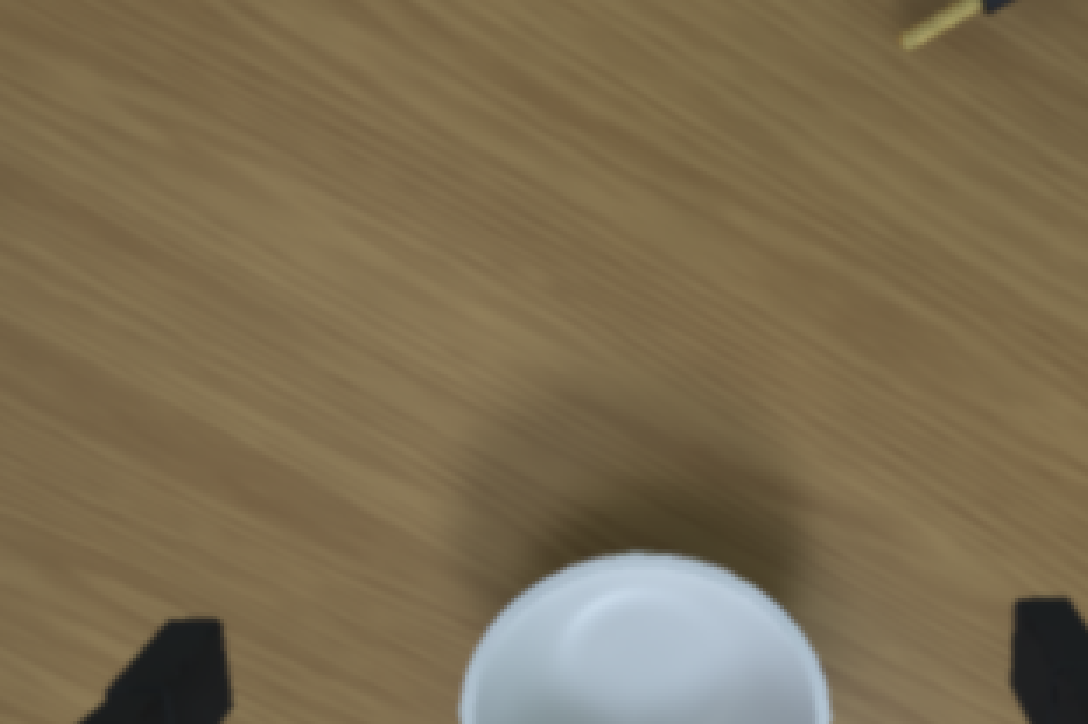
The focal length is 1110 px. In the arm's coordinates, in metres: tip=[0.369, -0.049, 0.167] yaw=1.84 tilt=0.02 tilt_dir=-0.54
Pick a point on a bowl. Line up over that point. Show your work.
Bowl: pixel (645, 715)
Where the gripper would land: (658, 360)
Offset right in the picture ≈ -0.006 m
Offset up in the picture ≈ -0.088 m
Picture right, in the arm's axes = (cos(yaw), sin(yaw)) = (cos(1.84), sin(1.84)) = (-0.266, 0.964)
Picture up, in the arm's axes = (-sin(yaw), cos(yaw)) = (-0.964, -0.266)
Move = offset right × picture right + offset up × picture up = -0.006 × (-0.266, 0.964) + (-0.088) × (-0.964, -0.266) = (0.086, 0.018) m
New position = tip + move = (0.369, -0.049) + (0.086, 0.018) = (0.455, -0.031) m
Length of the move = √(0.086² + 0.018²) = 0.088 m
Lined up already (within 0.02 m)? 0.088 ≥ 0.02, so no
